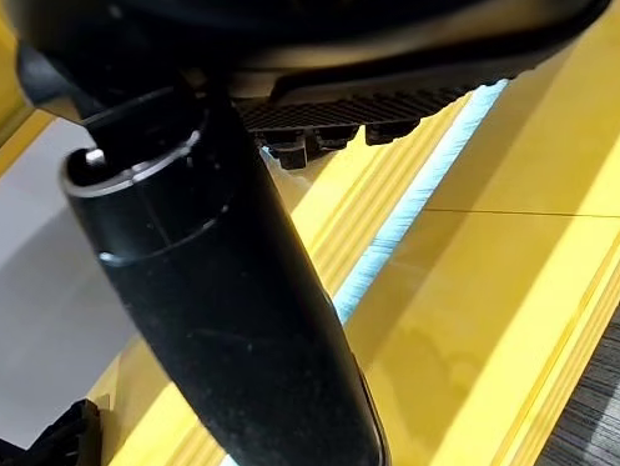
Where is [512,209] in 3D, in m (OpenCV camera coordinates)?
(0.356, -0.043, 0.687)

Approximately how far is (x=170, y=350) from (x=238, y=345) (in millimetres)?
12

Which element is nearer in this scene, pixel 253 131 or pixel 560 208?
pixel 253 131

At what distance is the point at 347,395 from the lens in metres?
0.081

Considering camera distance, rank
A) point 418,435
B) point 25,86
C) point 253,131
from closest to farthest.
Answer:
point 25,86, point 253,131, point 418,435

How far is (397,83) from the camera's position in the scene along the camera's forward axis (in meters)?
0.061

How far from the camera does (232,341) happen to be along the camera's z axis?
6.8cm

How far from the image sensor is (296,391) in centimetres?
7.4

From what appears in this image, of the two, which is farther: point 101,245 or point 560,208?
point 560,208

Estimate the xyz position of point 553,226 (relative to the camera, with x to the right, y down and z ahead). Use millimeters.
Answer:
(374, -10, 605)

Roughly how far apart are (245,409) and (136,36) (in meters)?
0.065

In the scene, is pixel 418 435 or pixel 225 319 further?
pixel 418 435

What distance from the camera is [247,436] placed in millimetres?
76

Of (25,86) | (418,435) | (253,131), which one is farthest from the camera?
(418,435)

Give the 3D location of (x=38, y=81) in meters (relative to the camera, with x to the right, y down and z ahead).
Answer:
(-0.039, -0.022, 0.052)

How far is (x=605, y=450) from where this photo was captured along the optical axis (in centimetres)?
55.1

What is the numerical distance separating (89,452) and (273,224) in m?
0.513

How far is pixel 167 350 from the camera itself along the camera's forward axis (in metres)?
0.068

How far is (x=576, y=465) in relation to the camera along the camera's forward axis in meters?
0.565

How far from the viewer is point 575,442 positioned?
0.582 m

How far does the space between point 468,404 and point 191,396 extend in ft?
1.834

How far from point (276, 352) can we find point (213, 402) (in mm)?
16

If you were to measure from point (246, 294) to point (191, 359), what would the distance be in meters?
0.016
